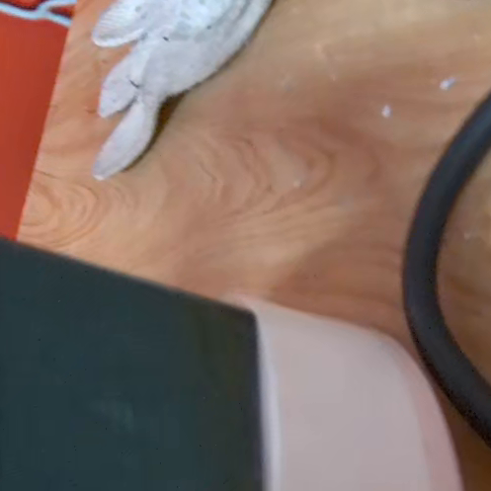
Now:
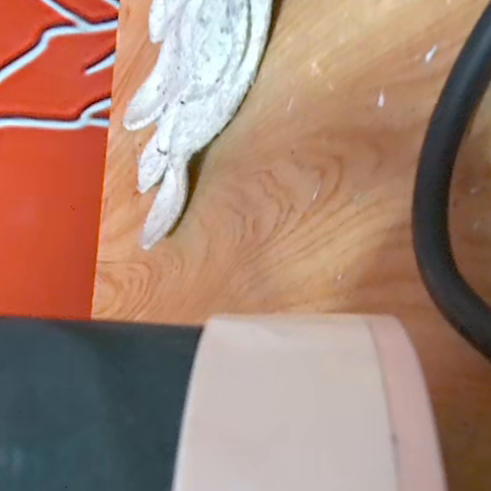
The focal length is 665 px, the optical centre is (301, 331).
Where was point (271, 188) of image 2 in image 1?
[249, 159]
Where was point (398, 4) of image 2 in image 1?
[421, 19]
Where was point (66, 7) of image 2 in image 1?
out of view
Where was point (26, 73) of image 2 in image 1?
out of view
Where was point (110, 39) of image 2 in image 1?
out of view
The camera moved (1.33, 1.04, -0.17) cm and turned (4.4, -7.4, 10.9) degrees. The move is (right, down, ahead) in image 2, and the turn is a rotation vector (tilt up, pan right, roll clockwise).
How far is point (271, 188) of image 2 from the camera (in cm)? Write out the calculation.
Match in image 1: (249, 159)
Lens distortion: small, but non-square pixels can throw off triangulation
Depth ≈ 21.6 cm
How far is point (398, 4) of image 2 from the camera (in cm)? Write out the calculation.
Match in image 1: (421, 19)
Lens distortion: small, but non-square pixels can throw off triangulation
Depth ≈ 16.0 cm
